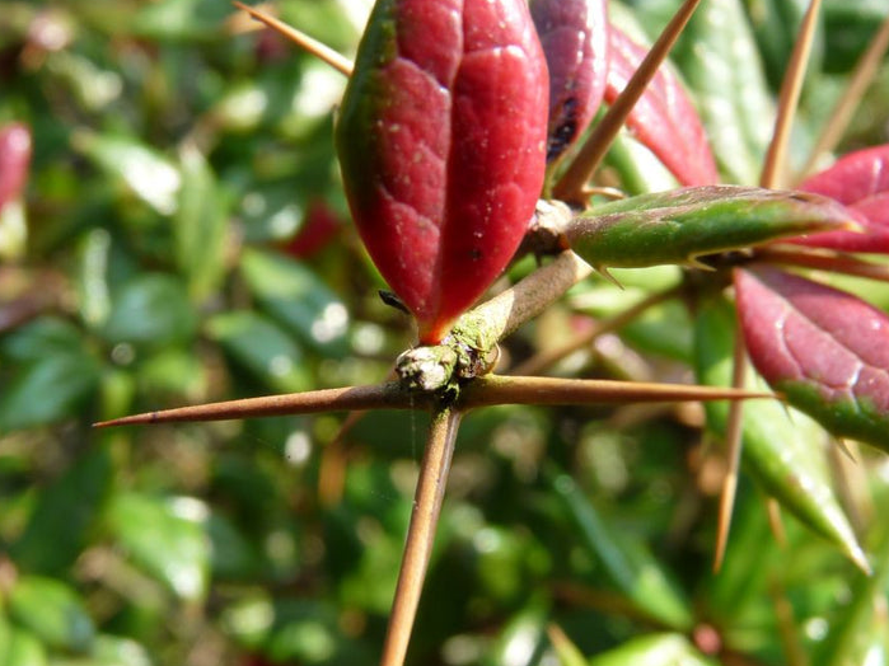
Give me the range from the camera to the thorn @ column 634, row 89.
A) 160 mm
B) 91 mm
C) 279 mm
B
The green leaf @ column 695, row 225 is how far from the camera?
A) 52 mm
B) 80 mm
B
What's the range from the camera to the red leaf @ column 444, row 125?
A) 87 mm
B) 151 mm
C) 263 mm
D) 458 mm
A
